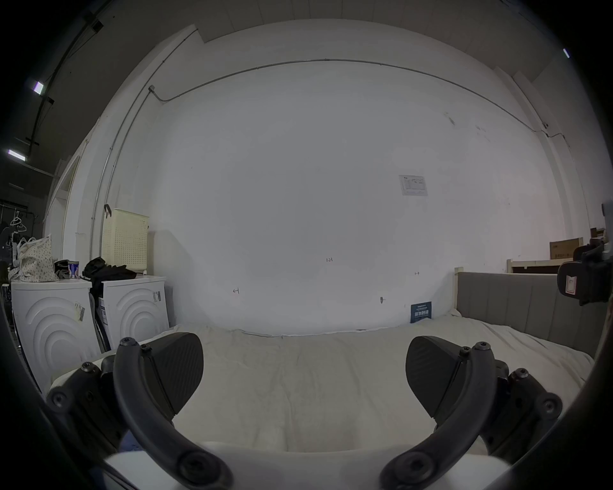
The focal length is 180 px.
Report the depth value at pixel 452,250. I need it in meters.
1.09 m

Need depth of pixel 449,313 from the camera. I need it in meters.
0.98 m

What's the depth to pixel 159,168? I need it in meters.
1.34 m

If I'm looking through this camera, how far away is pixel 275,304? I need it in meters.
1.14 m

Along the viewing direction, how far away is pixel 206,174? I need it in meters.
1.28 m

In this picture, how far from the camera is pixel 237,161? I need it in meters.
1.26 m

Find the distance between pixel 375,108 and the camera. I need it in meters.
1.24 m

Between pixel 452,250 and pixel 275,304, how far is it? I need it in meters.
1.36 m

